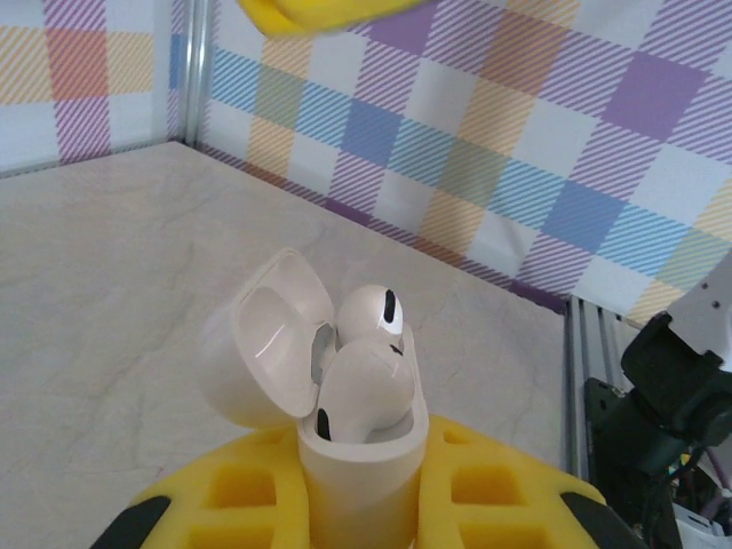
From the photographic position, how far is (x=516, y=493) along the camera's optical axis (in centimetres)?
6.3

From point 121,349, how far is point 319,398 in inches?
14.67

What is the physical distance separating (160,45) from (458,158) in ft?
1.672

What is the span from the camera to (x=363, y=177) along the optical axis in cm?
76.8

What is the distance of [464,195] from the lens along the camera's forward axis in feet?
2.340

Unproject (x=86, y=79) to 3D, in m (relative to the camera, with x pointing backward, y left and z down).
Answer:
(-0.621, 0.381, -0.274)

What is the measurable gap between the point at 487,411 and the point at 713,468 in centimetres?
24.3

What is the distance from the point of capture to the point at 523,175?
0.670m

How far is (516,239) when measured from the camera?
2.332 ft

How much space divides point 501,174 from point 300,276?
0.651 metres

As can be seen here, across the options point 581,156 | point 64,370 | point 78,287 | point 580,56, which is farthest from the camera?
point 581,156

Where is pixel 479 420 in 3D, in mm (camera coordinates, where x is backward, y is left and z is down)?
(-428, -115, 138)

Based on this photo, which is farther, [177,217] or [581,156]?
[581,156]

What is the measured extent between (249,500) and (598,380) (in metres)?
0.546

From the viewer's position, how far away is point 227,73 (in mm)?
782

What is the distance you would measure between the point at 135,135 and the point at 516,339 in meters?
0.675

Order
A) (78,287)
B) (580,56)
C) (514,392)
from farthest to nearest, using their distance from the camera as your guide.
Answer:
(580,56) > (514,392) > (78,287)

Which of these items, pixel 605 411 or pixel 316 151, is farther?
pixel 316 151

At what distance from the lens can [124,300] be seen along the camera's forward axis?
0.432 meters

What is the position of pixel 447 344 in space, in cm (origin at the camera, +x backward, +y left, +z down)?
(-51.4, -10.1, 7.9)

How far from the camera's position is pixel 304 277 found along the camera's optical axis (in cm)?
9.2

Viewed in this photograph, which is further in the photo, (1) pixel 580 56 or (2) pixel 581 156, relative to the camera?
(2) pixel 581 156

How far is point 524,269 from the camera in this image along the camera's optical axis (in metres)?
0.725
